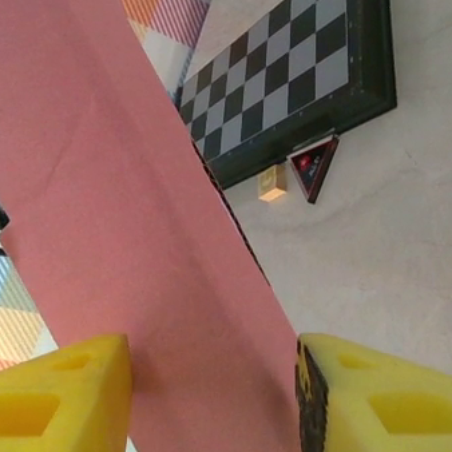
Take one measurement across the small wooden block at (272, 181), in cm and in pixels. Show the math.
Actual size ≈ 3.5 cm
Edge pixels: (272, 167), (272, 201)
Size in the image = 201 - 167 = 34 px
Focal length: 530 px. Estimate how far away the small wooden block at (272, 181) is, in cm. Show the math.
Distance from the camera = focal length * actual size / size in the image = 530 * 3.5 / 34 = 54.6 cm
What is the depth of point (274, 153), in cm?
55.9
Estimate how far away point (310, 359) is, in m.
0.080
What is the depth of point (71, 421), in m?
0.063
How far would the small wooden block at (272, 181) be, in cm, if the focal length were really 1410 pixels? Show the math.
Distance from the camera = focal length * actual size / size in the image = 1410 * 3.5 / 34 = 145.1 cm
